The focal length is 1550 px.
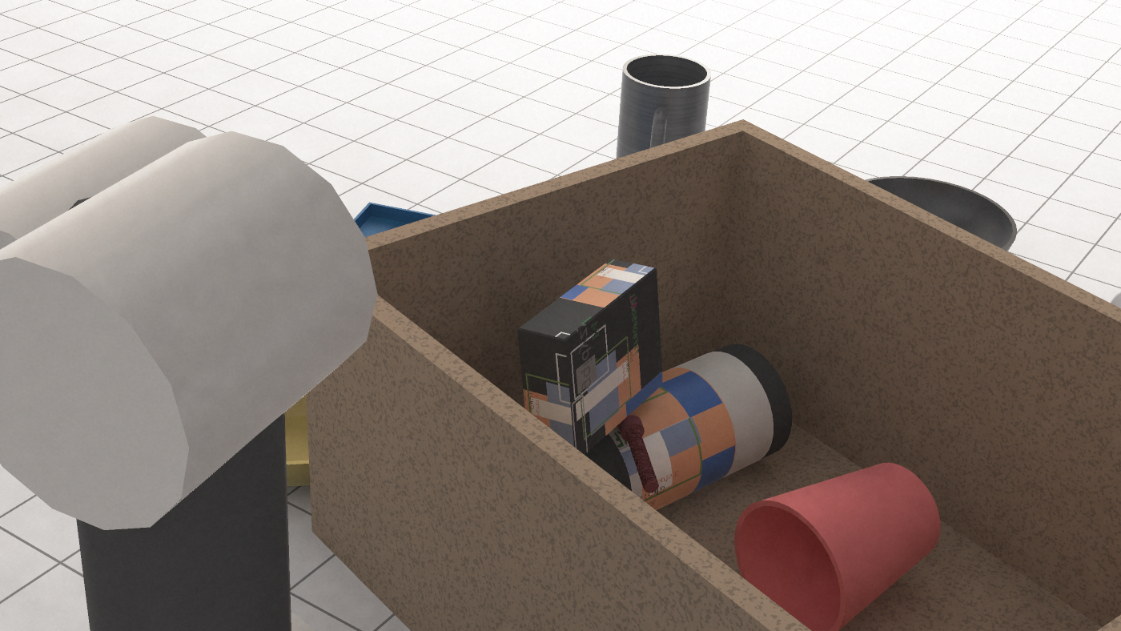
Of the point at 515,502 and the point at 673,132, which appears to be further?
the point at 673,132

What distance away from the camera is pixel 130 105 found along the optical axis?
1.30 m

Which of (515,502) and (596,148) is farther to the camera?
(596,148)

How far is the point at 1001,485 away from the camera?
0.83 meters

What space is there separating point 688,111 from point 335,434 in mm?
457

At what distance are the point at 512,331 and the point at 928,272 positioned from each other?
225 millimetres

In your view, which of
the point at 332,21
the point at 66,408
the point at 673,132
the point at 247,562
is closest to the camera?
the point at 66,408

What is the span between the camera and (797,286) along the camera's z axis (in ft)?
2.97

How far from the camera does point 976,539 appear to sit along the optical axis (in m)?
0.85

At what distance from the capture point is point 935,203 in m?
1.17

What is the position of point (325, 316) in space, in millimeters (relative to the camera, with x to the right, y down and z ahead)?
(-67, 0, 440)

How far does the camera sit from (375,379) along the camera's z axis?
2.386ft

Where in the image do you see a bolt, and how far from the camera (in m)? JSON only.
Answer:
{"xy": [639, 452], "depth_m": 0.791}

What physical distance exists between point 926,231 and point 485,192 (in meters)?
0.46

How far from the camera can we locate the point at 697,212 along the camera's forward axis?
0.91 meters

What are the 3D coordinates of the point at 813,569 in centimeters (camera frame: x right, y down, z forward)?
(13.2, 13.3, 81.2)

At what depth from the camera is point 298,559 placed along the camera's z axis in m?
0.82

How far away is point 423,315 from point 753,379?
19.3 centimetres
